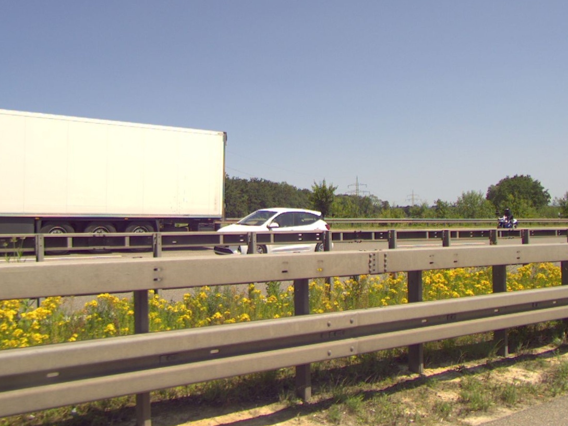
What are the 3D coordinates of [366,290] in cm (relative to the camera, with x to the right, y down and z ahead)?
(103, 94, 677)

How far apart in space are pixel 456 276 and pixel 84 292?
21.0 ft

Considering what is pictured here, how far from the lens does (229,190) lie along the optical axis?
18.0m

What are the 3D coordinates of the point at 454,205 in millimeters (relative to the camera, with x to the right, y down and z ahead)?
(18062, -862, 58302)

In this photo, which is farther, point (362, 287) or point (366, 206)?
point (366, 206)

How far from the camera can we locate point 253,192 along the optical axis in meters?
18.7

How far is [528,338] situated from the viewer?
624 cm

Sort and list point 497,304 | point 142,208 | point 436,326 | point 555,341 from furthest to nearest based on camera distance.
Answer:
point 142,208
point 555,341
point 497,304
point 436,326

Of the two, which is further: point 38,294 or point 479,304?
point 479,304

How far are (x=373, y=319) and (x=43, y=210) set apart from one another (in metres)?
12.7

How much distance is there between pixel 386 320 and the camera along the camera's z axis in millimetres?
4154

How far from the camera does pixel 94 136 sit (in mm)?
14976

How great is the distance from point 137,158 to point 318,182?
2803 cm

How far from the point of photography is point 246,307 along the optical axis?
5870mm

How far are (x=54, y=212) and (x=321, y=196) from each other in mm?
29776

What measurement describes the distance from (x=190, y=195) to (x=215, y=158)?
157 centimetres

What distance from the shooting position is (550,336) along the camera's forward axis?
6.26 m

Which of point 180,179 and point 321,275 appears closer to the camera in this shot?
point 321,275

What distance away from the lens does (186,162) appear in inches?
668

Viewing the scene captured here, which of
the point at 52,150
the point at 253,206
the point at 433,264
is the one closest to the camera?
the point at 433,264

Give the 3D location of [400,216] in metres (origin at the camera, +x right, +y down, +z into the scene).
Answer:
(8.67, 0.25, 40.29)

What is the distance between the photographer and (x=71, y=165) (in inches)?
575

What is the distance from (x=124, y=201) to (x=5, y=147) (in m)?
3.78
